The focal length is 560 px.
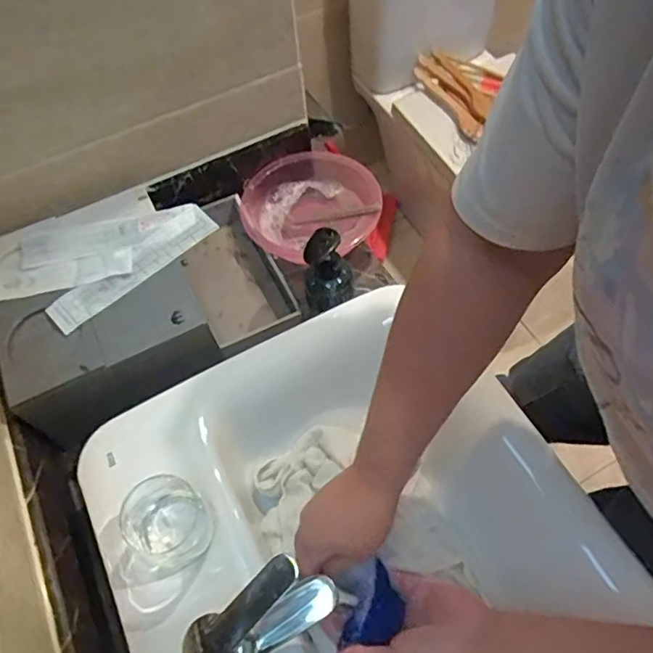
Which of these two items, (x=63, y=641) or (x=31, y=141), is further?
(x=31, y=141)

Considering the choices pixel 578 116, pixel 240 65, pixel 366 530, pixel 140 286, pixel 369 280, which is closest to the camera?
pixel 578 116

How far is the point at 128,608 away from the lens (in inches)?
20.45

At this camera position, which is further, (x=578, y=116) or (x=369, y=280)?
(x=369, y=280)

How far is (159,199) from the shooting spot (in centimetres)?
83.6

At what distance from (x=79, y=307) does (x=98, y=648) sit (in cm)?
36.3

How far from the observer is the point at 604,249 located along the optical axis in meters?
0.291

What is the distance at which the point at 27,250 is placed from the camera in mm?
709

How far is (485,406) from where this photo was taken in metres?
0.634

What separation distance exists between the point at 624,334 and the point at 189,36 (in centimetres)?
62.8

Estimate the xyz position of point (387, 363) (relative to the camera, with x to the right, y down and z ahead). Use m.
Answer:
(0.051, 0.032, 0.472)

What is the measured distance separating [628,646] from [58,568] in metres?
0.509

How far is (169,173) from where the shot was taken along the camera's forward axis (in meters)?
0.823

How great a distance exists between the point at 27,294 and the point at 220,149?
34.2cm

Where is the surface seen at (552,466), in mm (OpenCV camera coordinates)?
(240, 148, 594)

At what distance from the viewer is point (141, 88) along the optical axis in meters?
0.703

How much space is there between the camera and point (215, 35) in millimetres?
705

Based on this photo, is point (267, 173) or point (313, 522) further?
point (267, 173)

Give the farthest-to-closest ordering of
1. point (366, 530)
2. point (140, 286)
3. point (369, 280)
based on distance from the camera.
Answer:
point (369, 280), point (140, 286), point (366, 530)

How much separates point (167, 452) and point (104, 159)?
1.338 ft

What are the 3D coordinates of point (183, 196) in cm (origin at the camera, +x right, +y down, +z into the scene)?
(-21.8, -19.7, 85.2)

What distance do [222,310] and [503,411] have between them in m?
0.413

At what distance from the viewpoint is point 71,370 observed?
2.007 ft
